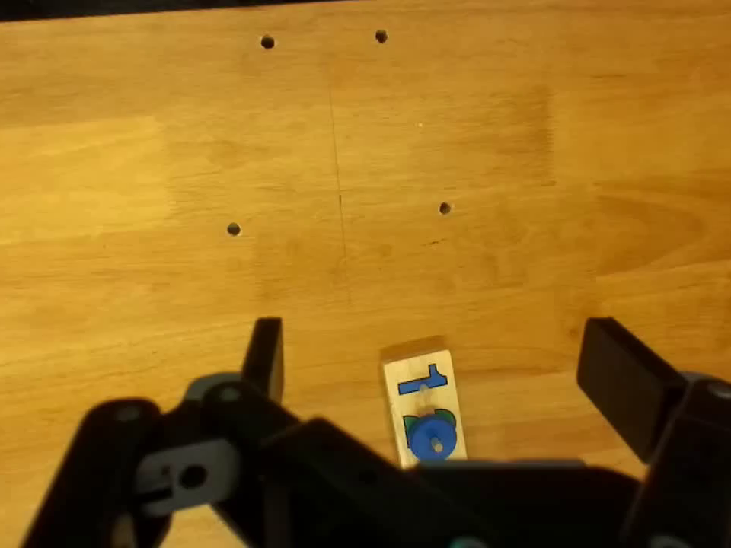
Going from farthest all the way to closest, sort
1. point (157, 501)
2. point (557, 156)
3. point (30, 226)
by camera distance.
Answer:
point (557, 156) > point (30, 226) > point (157, 501)

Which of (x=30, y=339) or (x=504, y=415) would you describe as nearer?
(x=30, y=339)

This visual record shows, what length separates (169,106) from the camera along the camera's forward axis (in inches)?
15.27

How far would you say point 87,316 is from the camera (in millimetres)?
398

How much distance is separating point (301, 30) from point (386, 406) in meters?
0.290

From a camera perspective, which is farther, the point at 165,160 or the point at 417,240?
the point at 417,240

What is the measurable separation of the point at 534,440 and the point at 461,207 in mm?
203

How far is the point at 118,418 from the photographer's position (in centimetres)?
10.0

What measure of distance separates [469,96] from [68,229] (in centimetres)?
30.8

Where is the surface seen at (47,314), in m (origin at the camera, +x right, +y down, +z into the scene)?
(-0.231, 0.030, 0.393)

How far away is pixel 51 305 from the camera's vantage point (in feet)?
1.289

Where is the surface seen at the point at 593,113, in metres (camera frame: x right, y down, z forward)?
(0.174, -0.123, 0.440)

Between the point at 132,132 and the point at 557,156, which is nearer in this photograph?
the point at 132,132

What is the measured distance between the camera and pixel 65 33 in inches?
14.58

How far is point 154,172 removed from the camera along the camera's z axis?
0.392m

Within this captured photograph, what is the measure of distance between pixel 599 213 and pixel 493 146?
0.102 metres

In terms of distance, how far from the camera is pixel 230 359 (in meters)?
0.420

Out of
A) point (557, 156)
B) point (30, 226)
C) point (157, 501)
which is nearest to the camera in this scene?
point (157, 501)

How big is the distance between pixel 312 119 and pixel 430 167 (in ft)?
0.311

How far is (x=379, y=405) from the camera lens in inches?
17.50

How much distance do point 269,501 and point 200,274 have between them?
1.091ft

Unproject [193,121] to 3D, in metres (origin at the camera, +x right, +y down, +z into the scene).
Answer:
(-0.123, -0.109, 0.392)

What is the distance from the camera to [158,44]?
1.251 ft
